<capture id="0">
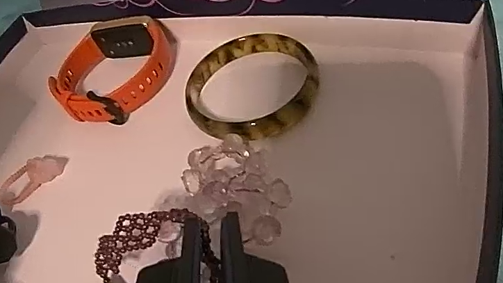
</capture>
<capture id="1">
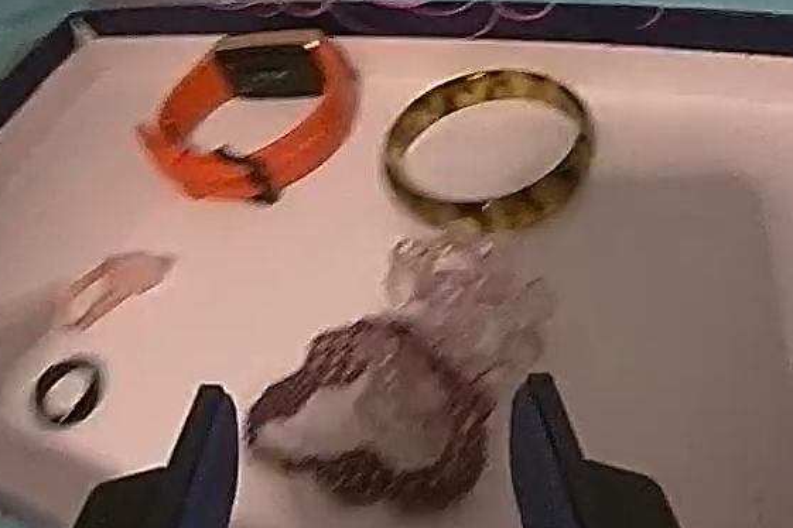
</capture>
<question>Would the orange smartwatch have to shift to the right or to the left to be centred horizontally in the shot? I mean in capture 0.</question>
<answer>right</answer>
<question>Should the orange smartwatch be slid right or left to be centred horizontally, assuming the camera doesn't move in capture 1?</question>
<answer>right</answer>
